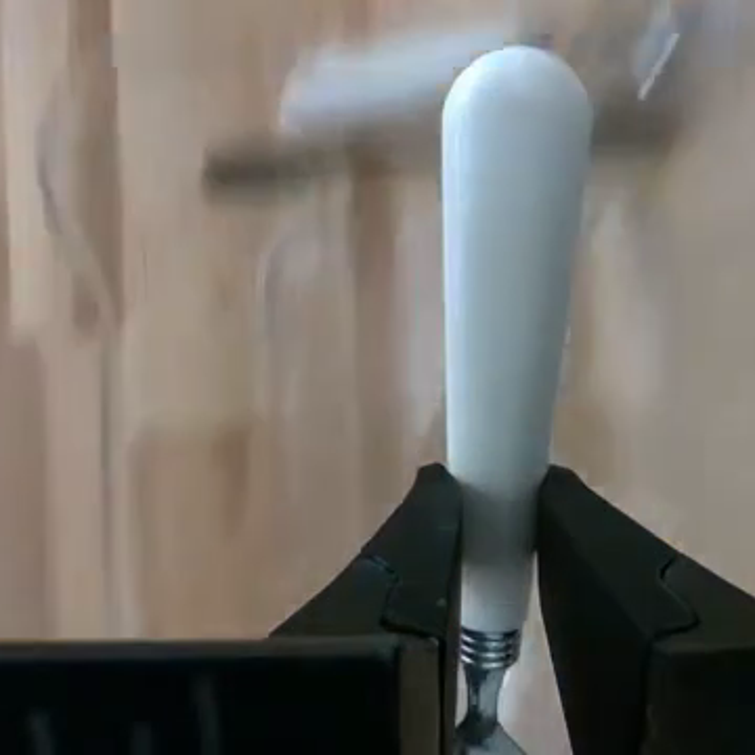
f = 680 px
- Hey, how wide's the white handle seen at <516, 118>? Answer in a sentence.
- The physical width of the white handle seen at <516, 118> comes out to 1.5 cm.
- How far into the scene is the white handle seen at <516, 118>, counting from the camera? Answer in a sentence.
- Measured from the camera, the white handle seen at <516, 118> is 7.5 cm away.
